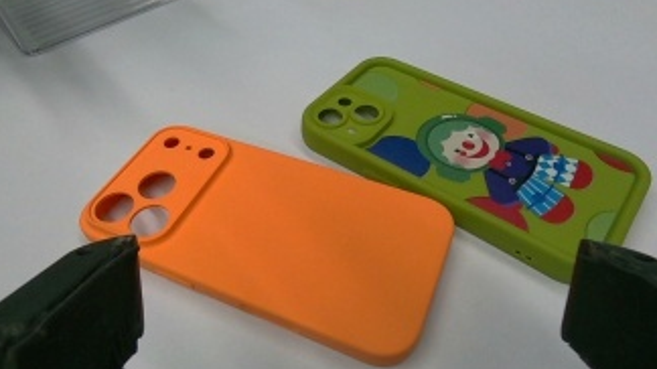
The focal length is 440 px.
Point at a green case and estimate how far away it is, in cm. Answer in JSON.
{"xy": [540, 187], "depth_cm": 19.1}
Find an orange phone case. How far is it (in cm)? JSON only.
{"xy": [295, 240], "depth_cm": 18.0}
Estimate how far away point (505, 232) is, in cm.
17.8
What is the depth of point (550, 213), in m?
0.182
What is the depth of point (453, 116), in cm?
22.1
